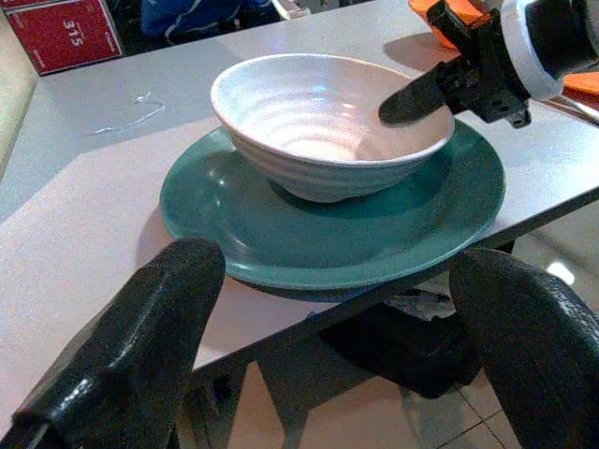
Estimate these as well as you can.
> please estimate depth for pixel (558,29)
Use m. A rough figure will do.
Close to 0.20 meters.
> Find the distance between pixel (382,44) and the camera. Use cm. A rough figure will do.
Roughly 56 centimeters.
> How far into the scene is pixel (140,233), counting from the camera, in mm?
It's 269 millimeters away.
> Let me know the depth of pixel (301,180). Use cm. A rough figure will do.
It's about 22 centimeters away.
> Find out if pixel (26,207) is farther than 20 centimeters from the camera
Yes
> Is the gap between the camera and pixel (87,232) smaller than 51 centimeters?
Yes
